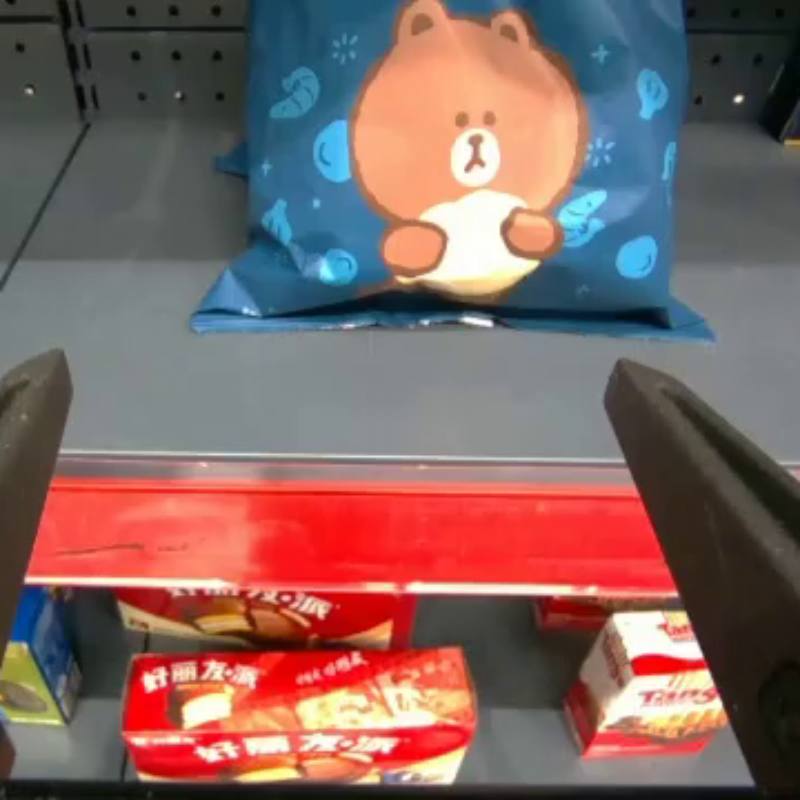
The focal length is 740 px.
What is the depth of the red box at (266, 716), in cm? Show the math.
Physical size ≈ 24.3 cm
Endpoints: (123, 716), (476, 716)
Size in pixels = 476 - 123 = 353 px
Depth = focal length × physical size / size in pixels = 740 × 24.3 / 353 = 50.9 cm
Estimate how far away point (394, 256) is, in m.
0.290
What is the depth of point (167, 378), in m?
0.294
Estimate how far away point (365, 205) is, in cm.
28.3
